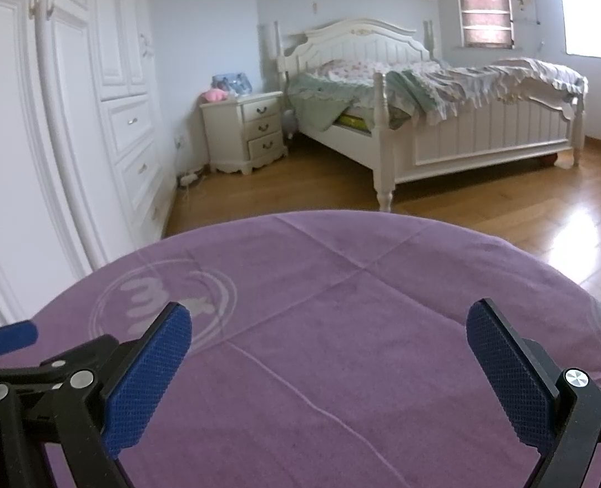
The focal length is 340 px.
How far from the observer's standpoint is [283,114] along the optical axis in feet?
9.533

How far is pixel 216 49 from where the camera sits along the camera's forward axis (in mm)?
2593

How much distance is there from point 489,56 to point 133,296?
4.366 m

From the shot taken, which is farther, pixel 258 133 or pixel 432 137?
pixel 258 133

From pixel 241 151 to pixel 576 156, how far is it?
8.926 feet

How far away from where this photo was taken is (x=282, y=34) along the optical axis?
9.853 ft

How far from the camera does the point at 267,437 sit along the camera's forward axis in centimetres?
18.2

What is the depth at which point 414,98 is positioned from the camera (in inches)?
58.16

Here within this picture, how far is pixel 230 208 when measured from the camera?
204.9 cm

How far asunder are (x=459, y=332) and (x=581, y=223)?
173.7 cm

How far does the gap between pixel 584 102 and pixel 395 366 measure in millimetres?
2872

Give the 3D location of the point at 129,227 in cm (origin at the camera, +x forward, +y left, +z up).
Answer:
(110.8, 60.6, 4.7)

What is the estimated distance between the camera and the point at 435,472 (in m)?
0.143

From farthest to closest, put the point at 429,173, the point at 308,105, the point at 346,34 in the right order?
the point at 346,34 → the point at 308,105 → the point at 429,173

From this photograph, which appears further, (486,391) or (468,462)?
(486,391)

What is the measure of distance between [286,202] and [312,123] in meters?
0.901

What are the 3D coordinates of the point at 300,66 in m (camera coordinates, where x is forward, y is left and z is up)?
(3.131, 0.021, 1.776)

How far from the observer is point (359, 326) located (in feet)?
0.849

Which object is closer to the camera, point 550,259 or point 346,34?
point 550,259

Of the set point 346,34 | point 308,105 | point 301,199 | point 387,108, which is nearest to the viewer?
point 387,108

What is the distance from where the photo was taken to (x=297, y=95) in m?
2.844

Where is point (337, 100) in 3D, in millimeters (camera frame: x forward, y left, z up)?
(2082, -231, 928)

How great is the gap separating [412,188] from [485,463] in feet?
6.417
